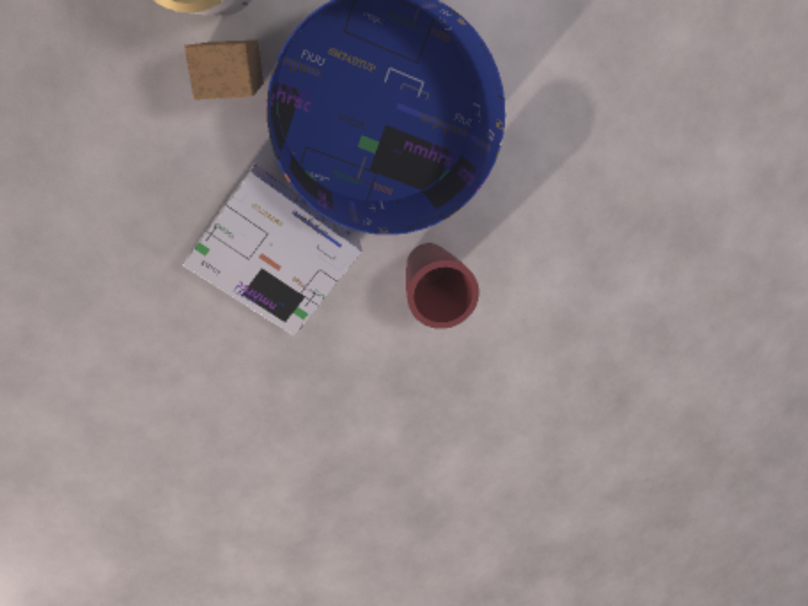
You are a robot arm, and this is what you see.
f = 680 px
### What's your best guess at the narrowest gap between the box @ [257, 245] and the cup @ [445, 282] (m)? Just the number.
0.036

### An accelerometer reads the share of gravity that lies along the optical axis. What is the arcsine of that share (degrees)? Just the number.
67

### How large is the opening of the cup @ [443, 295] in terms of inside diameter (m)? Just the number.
0.042

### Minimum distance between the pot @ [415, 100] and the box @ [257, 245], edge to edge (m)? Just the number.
0.016

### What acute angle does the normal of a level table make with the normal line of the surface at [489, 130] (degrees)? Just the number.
90

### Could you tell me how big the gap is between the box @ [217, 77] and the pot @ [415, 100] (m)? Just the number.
0.007

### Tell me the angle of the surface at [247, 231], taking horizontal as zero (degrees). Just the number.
0

